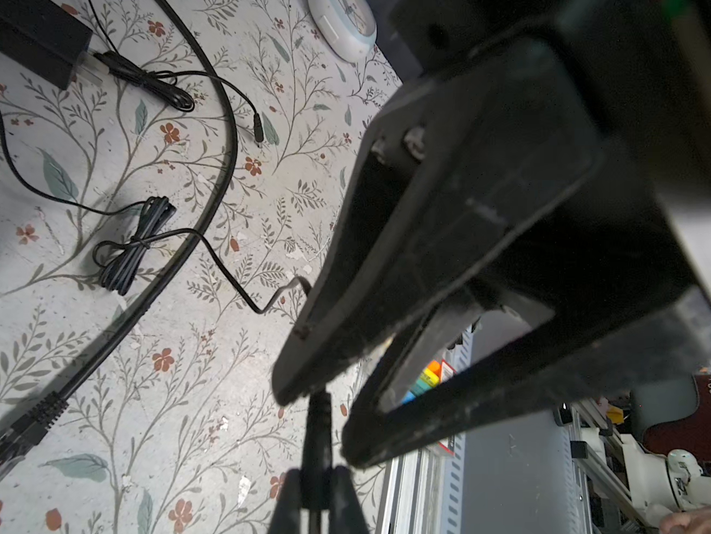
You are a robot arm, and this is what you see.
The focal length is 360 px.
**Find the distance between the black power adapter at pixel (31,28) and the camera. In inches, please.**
7.7

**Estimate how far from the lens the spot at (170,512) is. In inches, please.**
8.0

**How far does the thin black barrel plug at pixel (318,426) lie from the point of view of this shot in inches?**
3.7

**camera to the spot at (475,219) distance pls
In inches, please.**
2.7

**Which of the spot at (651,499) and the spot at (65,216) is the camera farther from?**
spot at (651,499)

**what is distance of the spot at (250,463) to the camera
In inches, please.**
9.8

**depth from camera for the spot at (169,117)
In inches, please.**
10.9

